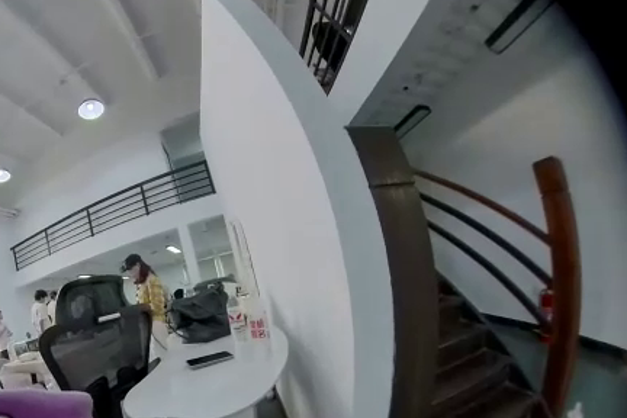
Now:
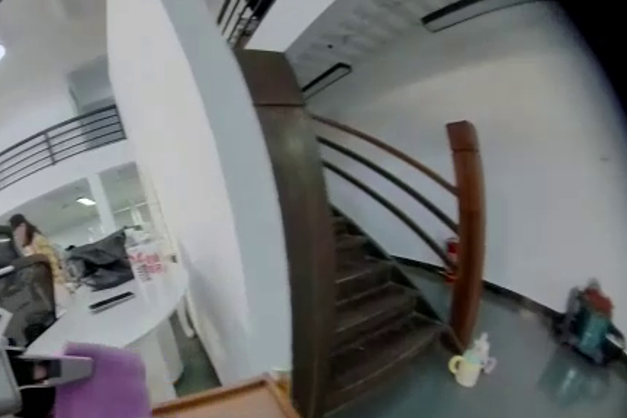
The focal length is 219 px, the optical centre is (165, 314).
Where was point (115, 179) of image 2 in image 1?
[202, 230]
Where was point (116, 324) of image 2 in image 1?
[215, 385]
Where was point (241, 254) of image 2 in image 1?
[354, 334]
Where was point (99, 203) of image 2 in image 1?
[186, 252]
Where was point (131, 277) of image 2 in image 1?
[225, 335]
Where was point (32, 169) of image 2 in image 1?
[128, 217]
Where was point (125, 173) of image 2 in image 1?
[212, 225]
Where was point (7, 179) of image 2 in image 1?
[105, 224]
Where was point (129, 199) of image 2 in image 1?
[213, 249]
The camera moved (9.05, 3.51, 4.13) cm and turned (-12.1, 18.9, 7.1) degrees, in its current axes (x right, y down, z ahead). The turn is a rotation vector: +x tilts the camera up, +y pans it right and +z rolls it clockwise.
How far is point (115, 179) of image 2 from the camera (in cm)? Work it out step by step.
Match in image 1: (202, 230)
Lens distortion: too large to triangulate
Depth ≈ 391.5 cm
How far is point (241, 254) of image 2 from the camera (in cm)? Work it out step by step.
Match in image 1: (354, 334)
Lens distortion: too large to triangulate
Depth ≈ 43.6 cm
